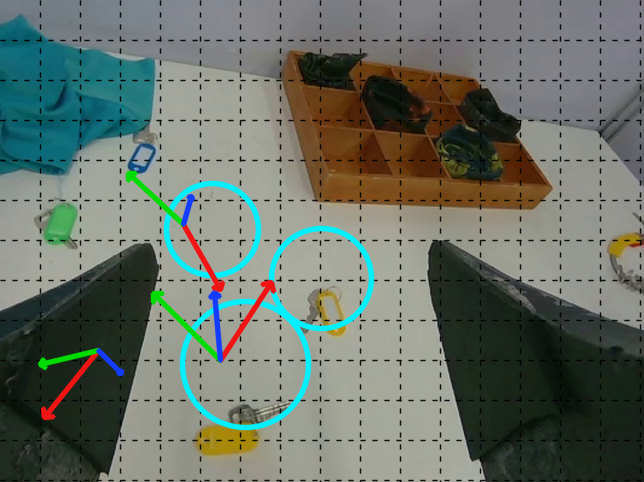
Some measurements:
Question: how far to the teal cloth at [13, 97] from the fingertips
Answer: Around 44.5cm

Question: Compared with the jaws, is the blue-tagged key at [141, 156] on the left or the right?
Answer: Left

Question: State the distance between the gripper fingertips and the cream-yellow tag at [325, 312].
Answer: Around 33.6cm

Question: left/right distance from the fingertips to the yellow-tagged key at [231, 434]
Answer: Left 4.9cm

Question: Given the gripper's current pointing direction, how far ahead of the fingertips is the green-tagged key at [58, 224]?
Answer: Around 18.4cm

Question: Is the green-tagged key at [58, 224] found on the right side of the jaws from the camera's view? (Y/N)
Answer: N

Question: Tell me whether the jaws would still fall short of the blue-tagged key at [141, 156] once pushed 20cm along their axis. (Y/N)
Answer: Y

